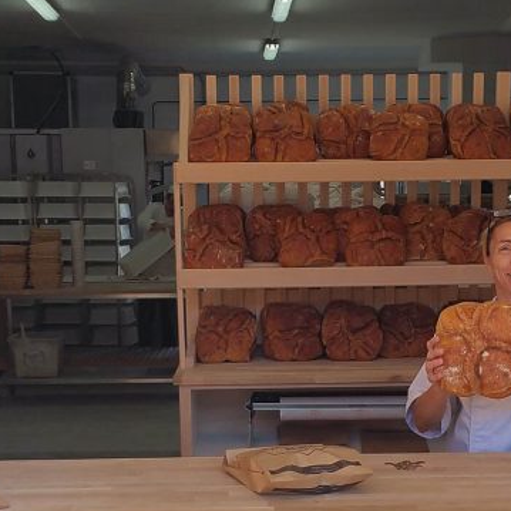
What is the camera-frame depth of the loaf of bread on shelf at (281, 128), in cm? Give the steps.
Opposite edges: (253, 132), (314, 132)
Physical size parallel to the image plane ≈ 24.3 cm
Size in pixels = 314 - 253 = 61 px
Focal length ≈ 1150 px
Distance from the camera = focal length · physical size / size in pixels = 1150 · 24.3 / 61 = 458.1 cm
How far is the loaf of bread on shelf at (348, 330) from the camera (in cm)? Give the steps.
Opposite edges: (321, 330), (382, 330)
Physical size parallel to the image plane ≈ 25.9 cm
Size in pixels = 382 - 321 = 61 px
Distance from the camera = focal length · physical size / size in pixels = 1150 · 25.9 / 61 = 488.3 cm
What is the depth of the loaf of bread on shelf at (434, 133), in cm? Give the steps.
Opposite edges: (399, 103), (445, 155)
Physical size parallel to the image plane ≈ 28.7 cm
Size in pixels = √((445 - 399)² + (155 - 103)²) = 69 px
Distance from the camera = focal length · physical size / size in pixels = 1150 · 28.7 / 69 = 478.3 cm
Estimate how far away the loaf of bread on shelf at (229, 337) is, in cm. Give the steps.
Opposite edges: (194, 334), (258, 334)
Physical size parallel to the image plane ≈ 26.5 cm
Size in pixels = 258 - 194 = 64 px
Distance from the camera = focal length · physical size / size in pixels = 1150 · 26.5 / 64 = 476.2 cm
